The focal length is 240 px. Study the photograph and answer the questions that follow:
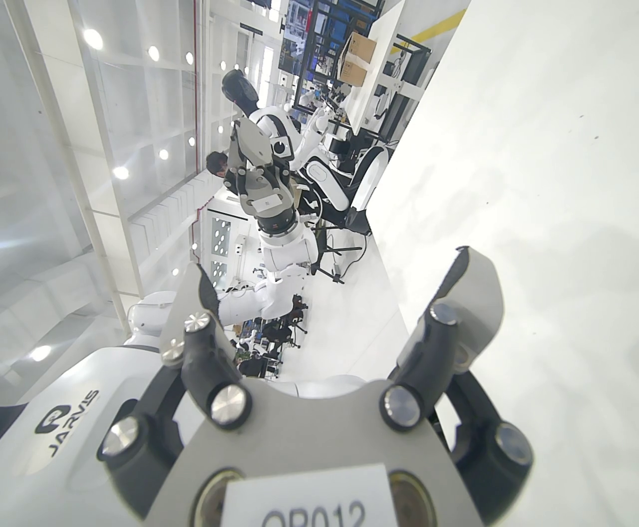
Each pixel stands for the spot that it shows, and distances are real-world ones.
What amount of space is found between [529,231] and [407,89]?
1319mm

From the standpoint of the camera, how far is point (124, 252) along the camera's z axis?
387.0 centimetres

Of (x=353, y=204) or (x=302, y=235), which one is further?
(x=353, y=204)

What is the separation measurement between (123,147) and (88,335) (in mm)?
3309

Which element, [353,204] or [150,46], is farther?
[150,46]

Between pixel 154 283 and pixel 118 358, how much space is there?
5.406m

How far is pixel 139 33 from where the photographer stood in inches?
130.13

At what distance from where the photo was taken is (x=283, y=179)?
28.7 cm

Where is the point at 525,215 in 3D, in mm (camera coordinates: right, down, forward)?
(189, -34, 212)

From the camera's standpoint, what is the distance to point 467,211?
0.282 meters

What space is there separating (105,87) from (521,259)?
487.1cm

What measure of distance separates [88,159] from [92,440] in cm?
429.6

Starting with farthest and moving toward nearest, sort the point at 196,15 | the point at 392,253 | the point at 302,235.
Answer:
1. the point at 196,15
2. the point at 392,253
3. the point at 302,235

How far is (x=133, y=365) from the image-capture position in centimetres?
37.3

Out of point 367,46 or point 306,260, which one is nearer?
point 306,260

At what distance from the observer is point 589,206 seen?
16.9 cm

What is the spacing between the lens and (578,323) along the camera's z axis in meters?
0.159

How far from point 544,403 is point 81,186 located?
4.940m

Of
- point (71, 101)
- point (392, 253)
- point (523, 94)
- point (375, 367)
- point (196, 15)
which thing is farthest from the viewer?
point (196, 15)

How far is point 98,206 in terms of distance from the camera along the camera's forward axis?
3.501m

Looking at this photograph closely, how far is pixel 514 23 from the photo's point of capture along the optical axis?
0.278 metres

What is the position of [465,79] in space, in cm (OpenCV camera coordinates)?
(21.7, -26.5, 34.7)

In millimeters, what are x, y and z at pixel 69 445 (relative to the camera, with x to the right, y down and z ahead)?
(-321, 244, 271)
